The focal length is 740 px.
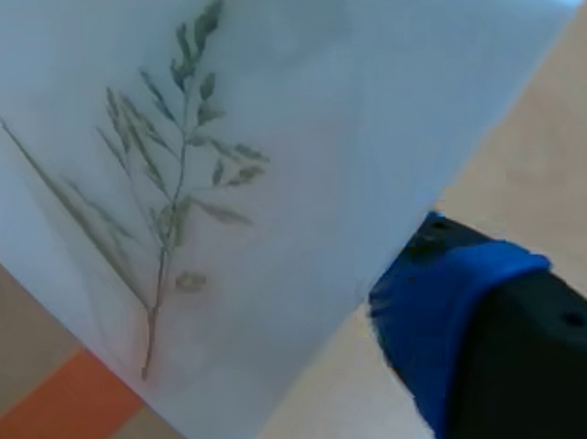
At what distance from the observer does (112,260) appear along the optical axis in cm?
13.5

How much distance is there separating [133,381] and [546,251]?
12.6 cm

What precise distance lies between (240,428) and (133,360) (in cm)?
3.0

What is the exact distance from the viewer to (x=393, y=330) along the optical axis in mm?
118

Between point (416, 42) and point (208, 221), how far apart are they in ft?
0.153

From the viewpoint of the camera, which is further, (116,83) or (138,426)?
(138,426)

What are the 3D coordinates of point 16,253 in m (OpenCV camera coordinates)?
(-0.066, 0.008, 0.170)

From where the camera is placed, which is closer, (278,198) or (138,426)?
(278,198)

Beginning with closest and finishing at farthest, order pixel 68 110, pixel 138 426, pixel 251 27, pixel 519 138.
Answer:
1. pixel 251 27
2. pixel 68 110
3. pixel 138 426
4. pixel 519 138

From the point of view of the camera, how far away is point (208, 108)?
9.0 centimetres

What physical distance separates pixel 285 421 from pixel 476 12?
13.8 cm

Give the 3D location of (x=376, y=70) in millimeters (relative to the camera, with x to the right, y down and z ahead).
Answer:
(8, -15, 74)

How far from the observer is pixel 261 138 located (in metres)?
0.088

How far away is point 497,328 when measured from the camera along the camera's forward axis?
0.329 feet

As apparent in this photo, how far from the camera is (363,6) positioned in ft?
0.229

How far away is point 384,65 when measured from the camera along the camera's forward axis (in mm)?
73

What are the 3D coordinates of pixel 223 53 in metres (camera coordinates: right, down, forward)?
(-0.008, -0.019, 0.082)

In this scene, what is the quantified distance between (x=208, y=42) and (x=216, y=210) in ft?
0.091

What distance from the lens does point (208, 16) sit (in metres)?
0.080

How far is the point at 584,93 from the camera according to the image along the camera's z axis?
0.258 m

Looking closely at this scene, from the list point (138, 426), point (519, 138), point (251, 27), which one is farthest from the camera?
point (519, 138)

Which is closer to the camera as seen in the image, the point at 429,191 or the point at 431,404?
the point at 429,191
